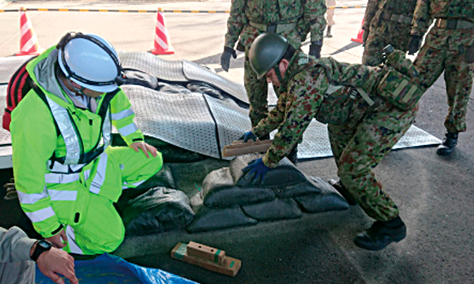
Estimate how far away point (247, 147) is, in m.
2.84
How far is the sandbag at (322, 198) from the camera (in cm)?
280.7
